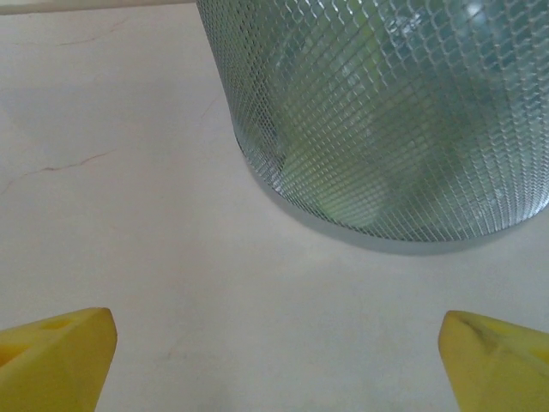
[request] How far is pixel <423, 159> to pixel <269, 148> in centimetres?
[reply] approx. 7.2cm
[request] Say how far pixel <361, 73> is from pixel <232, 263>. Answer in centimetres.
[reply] approx. 12.0cm
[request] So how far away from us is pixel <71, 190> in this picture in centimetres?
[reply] approx. 22.2cm
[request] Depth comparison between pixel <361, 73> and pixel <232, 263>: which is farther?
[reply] pixel <232, 263>
